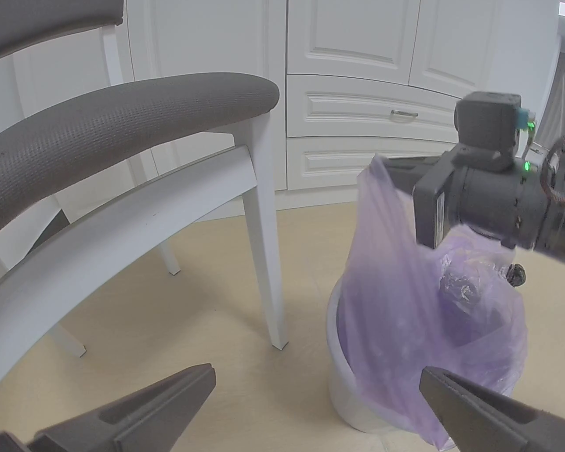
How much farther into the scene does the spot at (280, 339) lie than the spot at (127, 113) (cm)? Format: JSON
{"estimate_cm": 30.0}
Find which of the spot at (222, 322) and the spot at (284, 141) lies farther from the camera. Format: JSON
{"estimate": "spot at (284, 141)"}
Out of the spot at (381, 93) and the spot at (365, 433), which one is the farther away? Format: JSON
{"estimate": "spot at (381, 93)"}
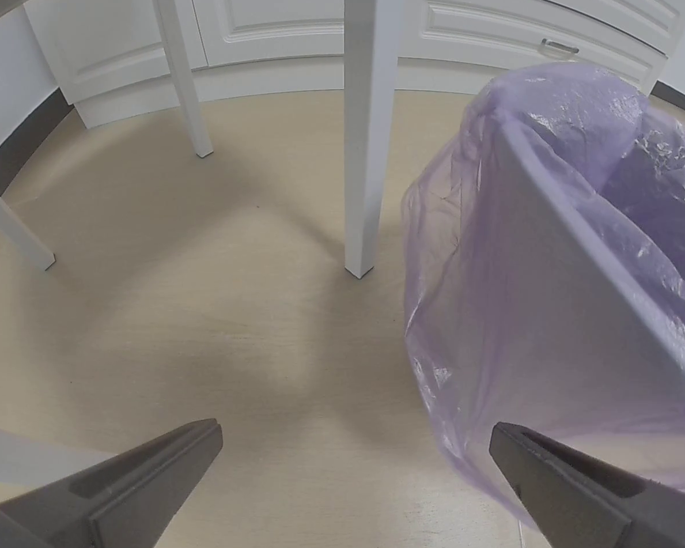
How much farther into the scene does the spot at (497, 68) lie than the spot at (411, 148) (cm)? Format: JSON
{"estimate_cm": 7.6}
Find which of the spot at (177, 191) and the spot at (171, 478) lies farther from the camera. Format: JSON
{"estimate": "spot at (177, 191)"}
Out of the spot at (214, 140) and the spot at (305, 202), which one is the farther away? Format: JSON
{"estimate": "spot at (214, 140)"}
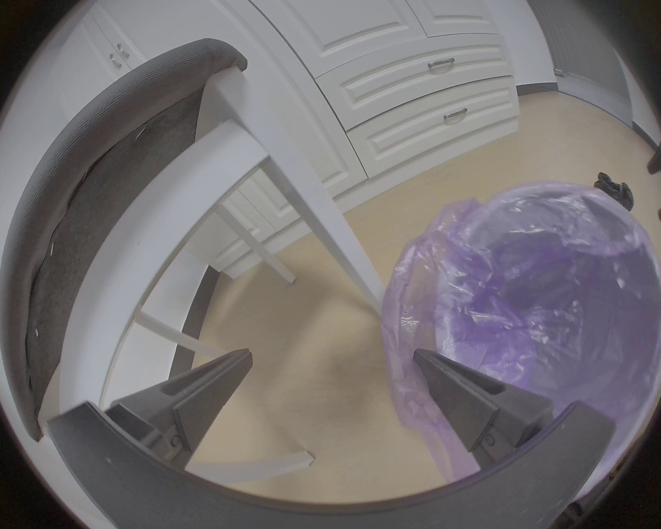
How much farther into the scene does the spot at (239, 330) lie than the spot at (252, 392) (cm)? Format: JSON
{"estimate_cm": 18.9}
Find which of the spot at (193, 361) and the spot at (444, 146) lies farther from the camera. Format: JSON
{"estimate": "spot at (193, 361)"}
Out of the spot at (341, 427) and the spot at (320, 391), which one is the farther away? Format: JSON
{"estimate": "spot at (320, 391)"}
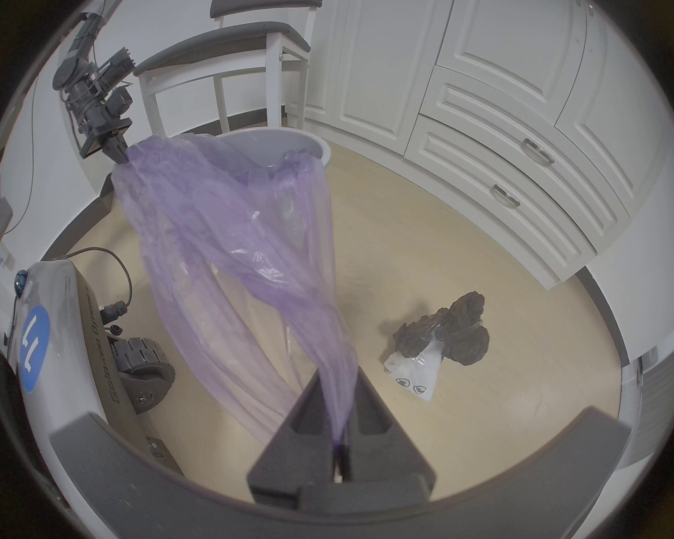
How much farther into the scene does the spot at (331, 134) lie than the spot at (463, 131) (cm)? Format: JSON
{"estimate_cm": 37.4}
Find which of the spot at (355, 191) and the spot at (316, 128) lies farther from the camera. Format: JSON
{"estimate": "spot at (316, 128)"}
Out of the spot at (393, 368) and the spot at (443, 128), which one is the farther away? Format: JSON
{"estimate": "spot at (443, 128)"}
